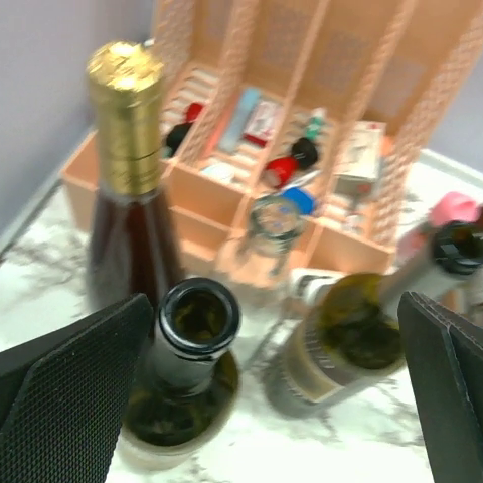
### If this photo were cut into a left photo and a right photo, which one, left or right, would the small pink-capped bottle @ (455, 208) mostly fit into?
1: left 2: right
2

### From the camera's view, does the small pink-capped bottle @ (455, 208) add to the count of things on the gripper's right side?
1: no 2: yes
2

